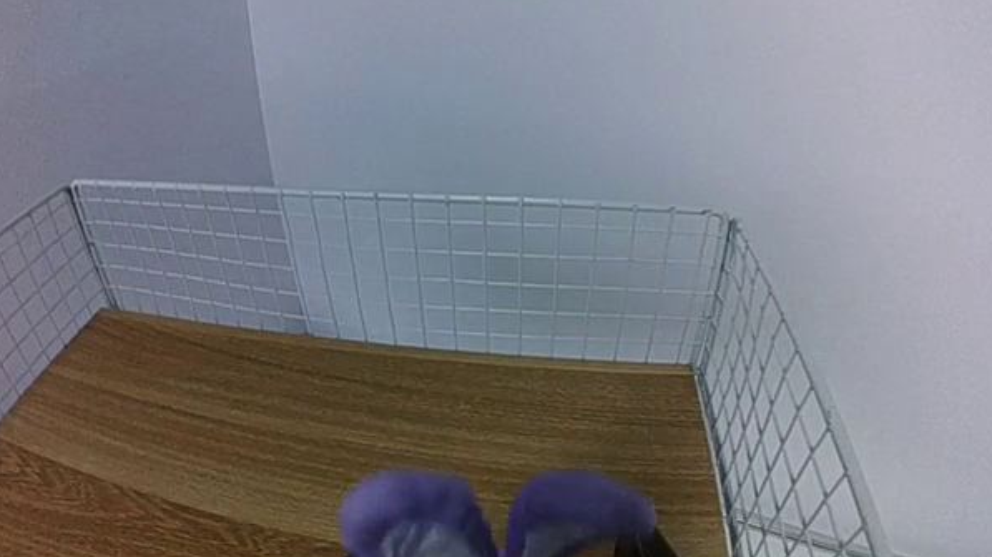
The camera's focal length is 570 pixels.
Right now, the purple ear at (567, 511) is 2 cm from the gripper tips.
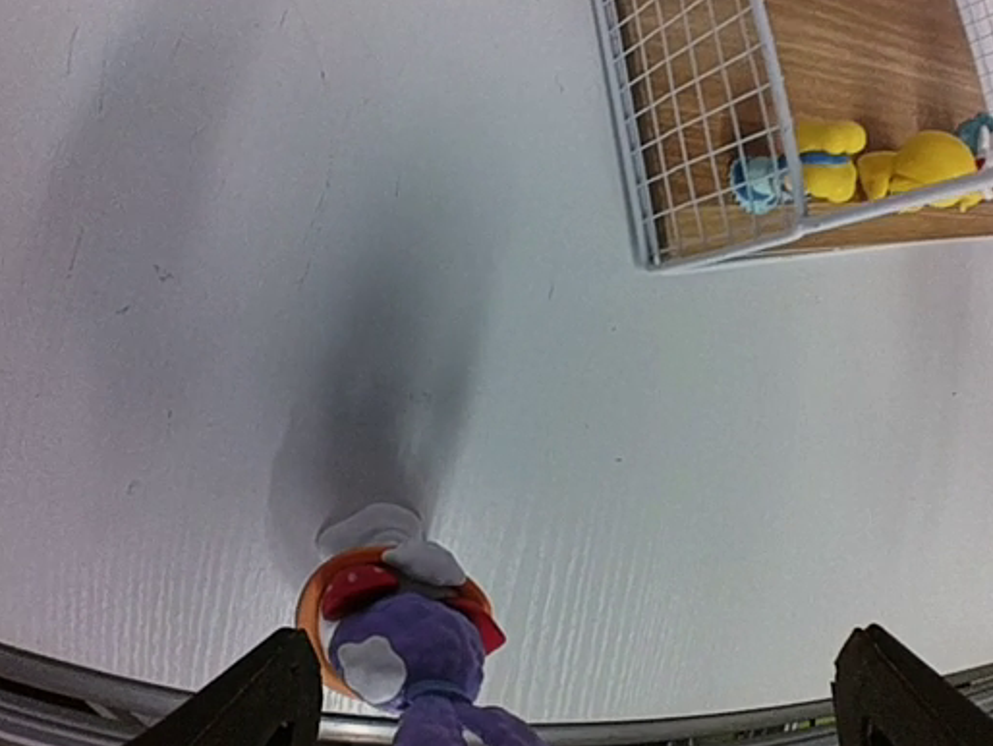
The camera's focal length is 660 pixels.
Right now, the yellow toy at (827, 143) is 19 cm from the gripper tips.
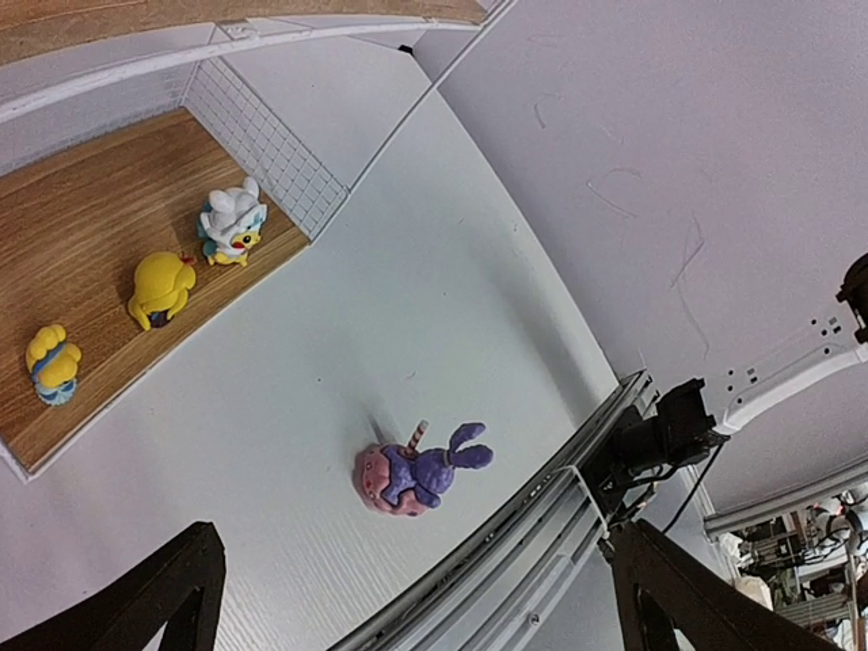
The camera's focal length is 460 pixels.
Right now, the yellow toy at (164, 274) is 22 cm from the gripper tips.
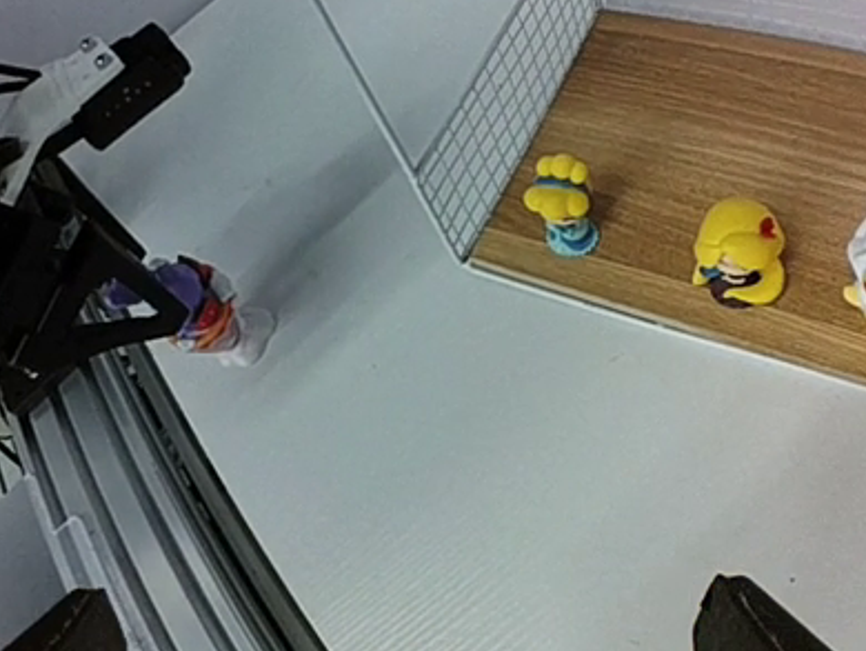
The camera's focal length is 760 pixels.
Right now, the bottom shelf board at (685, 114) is 35 cm from the gripper tips.
